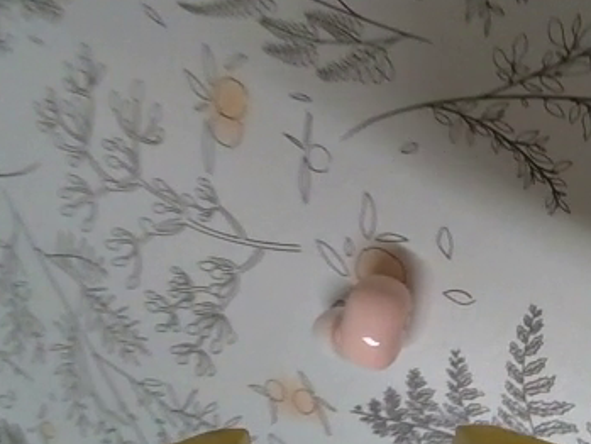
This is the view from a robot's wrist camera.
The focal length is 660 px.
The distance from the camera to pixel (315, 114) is 6.1 inches.
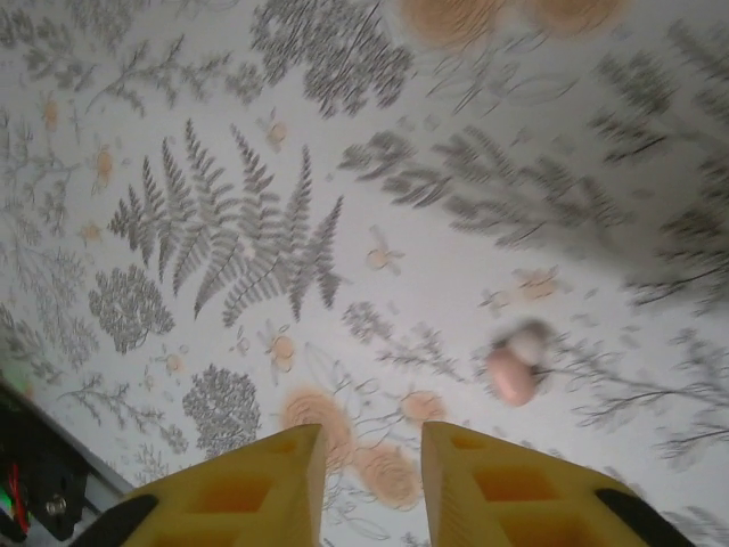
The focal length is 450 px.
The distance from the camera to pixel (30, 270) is 12.1 inches.
